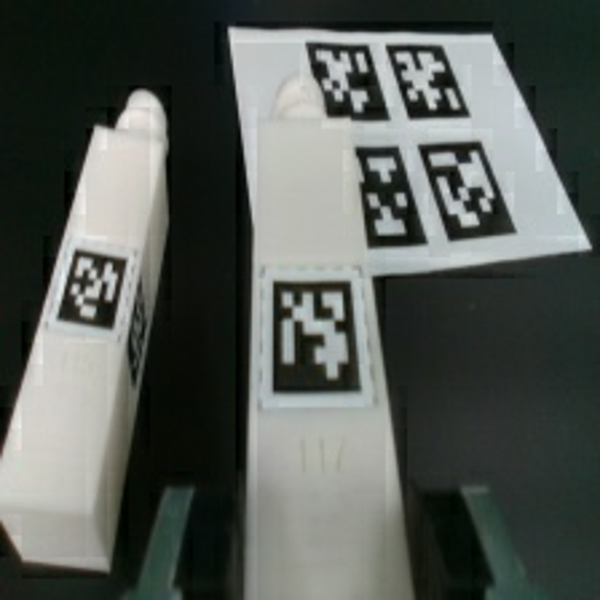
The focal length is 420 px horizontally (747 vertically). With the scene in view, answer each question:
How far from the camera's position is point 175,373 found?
0.187m

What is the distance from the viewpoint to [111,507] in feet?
0.484

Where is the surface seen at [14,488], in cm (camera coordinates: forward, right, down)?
(12.4, -8.5, 3.2)

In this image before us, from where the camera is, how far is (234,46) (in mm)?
283

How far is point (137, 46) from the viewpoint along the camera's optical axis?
26.6cm

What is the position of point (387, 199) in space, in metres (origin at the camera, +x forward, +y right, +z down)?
(0.253, 0.050, -0.032)

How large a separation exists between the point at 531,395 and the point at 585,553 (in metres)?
0.047

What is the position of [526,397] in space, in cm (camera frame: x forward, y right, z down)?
(21.5, 11.3, 2.9)

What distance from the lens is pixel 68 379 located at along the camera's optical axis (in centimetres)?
13.9

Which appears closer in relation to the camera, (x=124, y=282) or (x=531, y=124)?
(x=124, y=282)

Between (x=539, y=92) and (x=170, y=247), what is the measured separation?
0.284 meters

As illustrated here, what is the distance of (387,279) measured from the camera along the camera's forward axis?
0.230m

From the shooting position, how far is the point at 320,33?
30.7 cm

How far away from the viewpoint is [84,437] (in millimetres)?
133

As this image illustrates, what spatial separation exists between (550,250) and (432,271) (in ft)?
0.272

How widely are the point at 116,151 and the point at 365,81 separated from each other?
0.174 metres

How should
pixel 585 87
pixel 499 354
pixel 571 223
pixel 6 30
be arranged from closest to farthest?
pixel 499 354
pixel 6 30
pixel 571 223
pixel 585 87

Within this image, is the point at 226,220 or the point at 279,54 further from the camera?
the point at 279,54

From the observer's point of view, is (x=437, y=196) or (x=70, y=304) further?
(x=437, y=196)

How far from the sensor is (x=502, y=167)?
0.284 meters

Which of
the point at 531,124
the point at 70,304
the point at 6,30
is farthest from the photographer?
the point at 531,124

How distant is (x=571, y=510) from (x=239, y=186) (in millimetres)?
188

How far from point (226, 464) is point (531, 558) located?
133 millimetres
